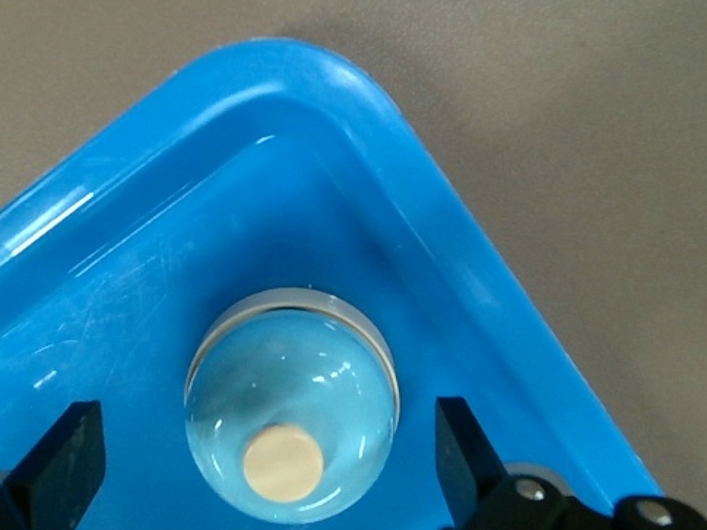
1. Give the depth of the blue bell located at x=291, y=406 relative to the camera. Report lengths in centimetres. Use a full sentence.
The blue bell located at x=291, y=406 appears at a camera distance of 14.1 centimetres.
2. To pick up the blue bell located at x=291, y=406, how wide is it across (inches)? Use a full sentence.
To fit around the blue bell located at x=291, y=406, the fingers should spread 2.3 inches.
